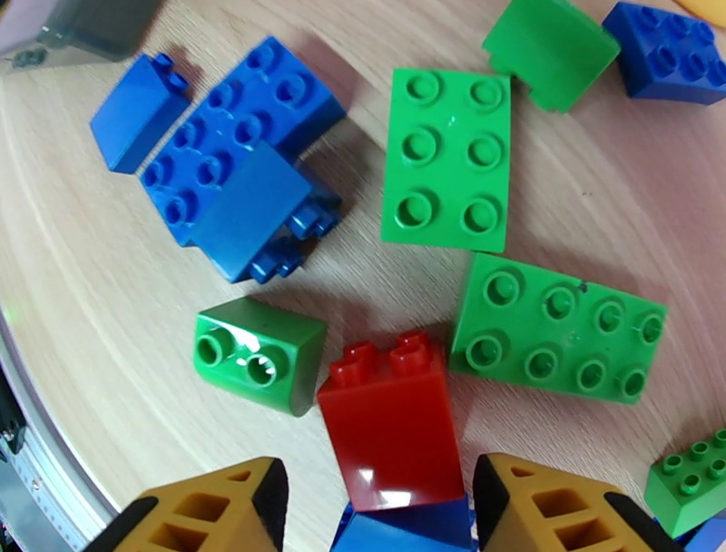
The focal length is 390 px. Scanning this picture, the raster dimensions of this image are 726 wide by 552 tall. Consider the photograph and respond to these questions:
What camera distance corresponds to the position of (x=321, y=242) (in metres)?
0.118

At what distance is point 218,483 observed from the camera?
0.233 ft

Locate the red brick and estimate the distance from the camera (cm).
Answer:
[391,421], 8.8 cm

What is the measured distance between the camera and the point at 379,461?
0.090m

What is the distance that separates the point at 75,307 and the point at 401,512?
16.9 cm

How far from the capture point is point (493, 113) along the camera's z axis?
8.7 centimetres

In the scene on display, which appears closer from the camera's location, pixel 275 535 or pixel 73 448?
pixel 275 535

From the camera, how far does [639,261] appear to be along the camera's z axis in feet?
0.336

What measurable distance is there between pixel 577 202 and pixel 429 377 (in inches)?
2.78

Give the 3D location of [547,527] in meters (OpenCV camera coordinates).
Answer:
(0.032, 0.044, 0.054)

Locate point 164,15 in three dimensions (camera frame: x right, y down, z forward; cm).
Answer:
(-9.5, -12.2, 11.5)

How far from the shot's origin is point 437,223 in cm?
9.4

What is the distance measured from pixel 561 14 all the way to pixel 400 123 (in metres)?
0.056

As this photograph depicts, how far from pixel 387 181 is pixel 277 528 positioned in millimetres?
93

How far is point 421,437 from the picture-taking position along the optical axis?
8.8cm

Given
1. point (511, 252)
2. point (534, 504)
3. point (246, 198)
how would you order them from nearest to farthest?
1. point (534, 504)
2. point (246, 198)
3. point (511, 252)

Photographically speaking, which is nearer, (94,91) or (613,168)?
(613,168)

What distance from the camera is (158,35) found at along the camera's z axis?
4.61 inches
